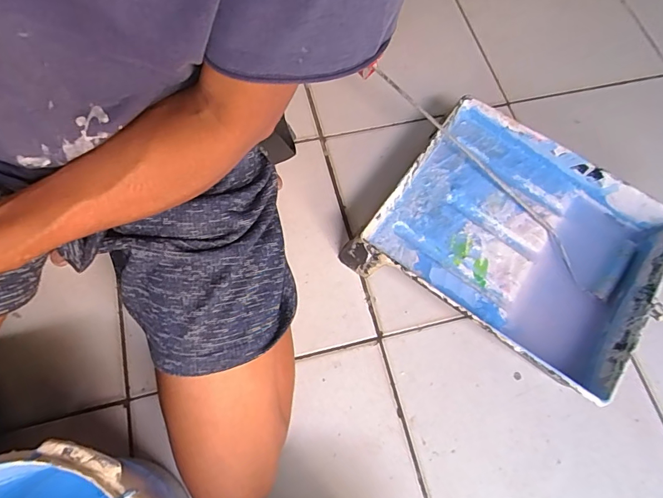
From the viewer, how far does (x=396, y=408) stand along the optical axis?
521 mm

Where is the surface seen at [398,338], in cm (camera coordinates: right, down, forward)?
(8.8, 11.8, 55.2)

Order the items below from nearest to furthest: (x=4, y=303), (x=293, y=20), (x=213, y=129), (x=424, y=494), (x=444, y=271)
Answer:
(x=293, y=20) → (x=213, y=129) → (x=4, y=303) → (x=424, y=494) → (x=444, y=271)

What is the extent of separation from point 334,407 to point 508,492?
0.222 meters

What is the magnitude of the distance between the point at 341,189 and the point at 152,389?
371mm

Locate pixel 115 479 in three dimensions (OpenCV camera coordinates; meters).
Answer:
(-0.163, 0.174, 0.310)

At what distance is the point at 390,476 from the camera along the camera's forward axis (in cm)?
49.1

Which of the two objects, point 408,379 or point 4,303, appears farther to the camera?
point 408,379

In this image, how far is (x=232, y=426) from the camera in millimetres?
383

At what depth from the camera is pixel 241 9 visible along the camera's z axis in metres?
0.212

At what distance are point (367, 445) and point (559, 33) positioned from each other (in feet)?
2.901

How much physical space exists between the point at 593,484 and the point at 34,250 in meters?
0.622

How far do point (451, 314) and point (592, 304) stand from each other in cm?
19.0

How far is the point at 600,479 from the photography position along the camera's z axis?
0.504 meters

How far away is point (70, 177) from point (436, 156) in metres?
0.470

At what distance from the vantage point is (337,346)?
21.49 inches

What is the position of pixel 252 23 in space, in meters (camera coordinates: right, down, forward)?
(-0.042, -0.120, 0.221)

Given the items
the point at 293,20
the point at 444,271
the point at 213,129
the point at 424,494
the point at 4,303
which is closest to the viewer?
the point at 293,20

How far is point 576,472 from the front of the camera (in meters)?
0.505

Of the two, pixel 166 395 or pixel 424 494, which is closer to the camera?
pixel 166 395

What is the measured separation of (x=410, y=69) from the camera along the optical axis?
2.304ft

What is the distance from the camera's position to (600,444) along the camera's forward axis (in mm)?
519
